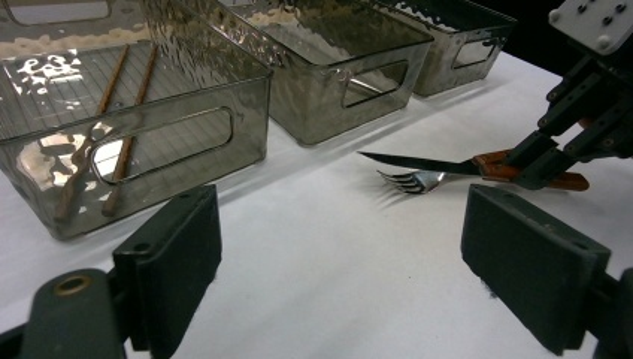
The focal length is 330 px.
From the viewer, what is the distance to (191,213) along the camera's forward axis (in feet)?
0.26

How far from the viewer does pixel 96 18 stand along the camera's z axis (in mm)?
347

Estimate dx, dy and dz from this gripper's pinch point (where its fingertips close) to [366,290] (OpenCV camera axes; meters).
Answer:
(0.021, 0.060, 0.082)

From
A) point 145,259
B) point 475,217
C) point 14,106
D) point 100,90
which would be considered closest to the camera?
point 145,259

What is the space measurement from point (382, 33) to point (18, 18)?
1.193 ft

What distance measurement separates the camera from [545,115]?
0.26 m

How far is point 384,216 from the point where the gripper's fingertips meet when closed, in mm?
136

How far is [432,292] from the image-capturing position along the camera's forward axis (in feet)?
0.66

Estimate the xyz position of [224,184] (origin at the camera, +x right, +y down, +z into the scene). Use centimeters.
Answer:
(-6.9, 0.4, 24.2)

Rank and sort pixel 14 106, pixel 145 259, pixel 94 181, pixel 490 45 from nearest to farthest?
pixel 145 259
pixel 94 181
pixel 14 106
pixel 490 45

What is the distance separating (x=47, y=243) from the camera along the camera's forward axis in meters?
0.19

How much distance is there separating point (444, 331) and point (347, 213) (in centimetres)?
9.7

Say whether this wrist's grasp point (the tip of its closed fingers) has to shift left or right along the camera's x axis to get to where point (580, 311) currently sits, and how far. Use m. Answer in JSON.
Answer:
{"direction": "right", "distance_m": 0.044}

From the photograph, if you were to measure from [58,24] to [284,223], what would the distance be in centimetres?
32.9

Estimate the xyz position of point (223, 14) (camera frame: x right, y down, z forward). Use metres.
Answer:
(-0.087, -0.154, 0.300)

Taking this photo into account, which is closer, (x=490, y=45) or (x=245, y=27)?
(x=245, y=27)

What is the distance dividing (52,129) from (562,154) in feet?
1.04

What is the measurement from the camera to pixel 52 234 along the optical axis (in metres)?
0.19

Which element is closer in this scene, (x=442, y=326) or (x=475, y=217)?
(x=475, y=217)

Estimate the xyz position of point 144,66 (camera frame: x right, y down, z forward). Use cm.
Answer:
(-18.5, -12.2, 34.6)

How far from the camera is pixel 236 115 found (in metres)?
0.21

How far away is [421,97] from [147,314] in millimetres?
377

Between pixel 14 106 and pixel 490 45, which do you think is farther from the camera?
pixel 490 45

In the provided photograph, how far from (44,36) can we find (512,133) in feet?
1.66

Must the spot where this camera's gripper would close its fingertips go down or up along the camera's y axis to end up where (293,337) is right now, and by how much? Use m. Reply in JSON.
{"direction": "down", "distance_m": 0.076}

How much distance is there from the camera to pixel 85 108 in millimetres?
282

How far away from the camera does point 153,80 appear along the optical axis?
0.33 meters
